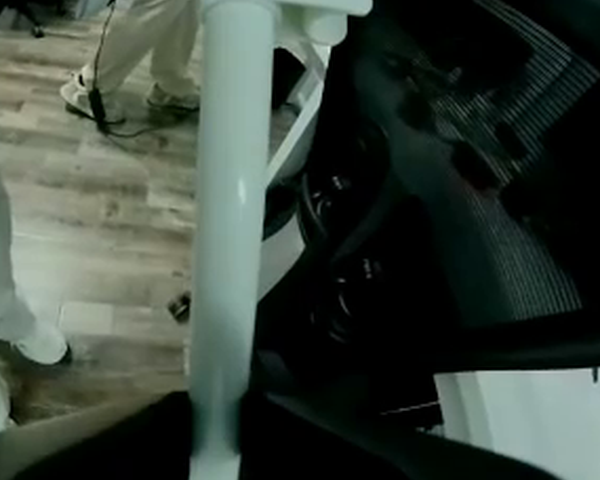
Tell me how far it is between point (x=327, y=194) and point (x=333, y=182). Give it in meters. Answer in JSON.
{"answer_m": 0.023}

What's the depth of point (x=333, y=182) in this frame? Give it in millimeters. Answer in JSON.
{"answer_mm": 526}

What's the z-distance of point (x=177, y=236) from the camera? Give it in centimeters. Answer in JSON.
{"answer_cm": 110.6}

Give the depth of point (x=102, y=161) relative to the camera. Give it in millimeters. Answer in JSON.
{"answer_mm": 1104}

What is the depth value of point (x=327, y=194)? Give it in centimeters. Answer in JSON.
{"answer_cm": 53.4}

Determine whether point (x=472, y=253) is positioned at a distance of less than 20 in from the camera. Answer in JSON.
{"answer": true}

